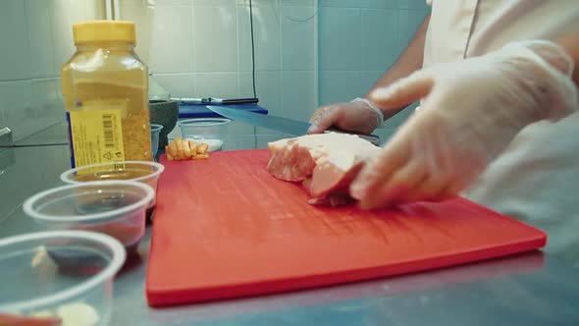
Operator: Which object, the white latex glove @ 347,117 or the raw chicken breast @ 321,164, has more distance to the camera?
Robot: The white latex glove
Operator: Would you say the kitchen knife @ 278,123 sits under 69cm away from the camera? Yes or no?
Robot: No
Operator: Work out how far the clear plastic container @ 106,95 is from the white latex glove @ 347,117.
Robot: 51.7cm
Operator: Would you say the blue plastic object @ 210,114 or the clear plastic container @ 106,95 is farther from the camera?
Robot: The blue plastic object
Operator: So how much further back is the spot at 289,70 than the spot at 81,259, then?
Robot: 123.0cm
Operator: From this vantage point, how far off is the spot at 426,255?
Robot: 68.3cm
